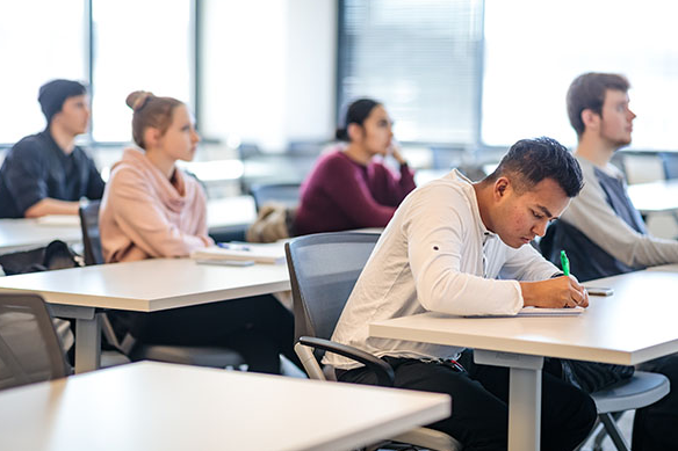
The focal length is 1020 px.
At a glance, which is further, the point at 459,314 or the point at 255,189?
the point at 255,189

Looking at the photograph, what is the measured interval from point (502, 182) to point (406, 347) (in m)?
0.46

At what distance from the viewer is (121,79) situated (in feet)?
28.8

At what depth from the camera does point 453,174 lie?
2561mm

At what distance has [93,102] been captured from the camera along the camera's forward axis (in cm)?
850

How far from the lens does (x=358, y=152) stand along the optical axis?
495 cm

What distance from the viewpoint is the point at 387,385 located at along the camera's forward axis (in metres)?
2.37

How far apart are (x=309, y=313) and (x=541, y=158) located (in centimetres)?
69

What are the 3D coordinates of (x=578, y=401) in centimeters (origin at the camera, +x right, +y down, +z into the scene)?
(60, 44, 255)

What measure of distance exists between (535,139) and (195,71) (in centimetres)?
743

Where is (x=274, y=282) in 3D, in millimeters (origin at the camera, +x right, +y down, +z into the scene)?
(-188, 166, 2983)

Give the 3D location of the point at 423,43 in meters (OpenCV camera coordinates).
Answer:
(0.79, -1.71, 9.61)

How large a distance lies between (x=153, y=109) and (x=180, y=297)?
1403 mm

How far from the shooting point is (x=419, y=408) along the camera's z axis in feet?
4.90

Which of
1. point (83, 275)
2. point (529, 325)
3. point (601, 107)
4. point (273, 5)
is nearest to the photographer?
point (529, 325)

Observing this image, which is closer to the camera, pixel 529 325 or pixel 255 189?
pixel 529 325

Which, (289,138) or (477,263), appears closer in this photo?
(477,263)

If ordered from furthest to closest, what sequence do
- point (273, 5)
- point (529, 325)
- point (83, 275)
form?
point (273, 5)
point (83, 275)
point (529, 325)

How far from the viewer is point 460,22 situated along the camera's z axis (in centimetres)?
936

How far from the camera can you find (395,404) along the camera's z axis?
152 centimetres

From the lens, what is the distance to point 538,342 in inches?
80.8

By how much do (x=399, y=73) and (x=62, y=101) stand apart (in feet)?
16.6

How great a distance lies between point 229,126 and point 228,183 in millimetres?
1275
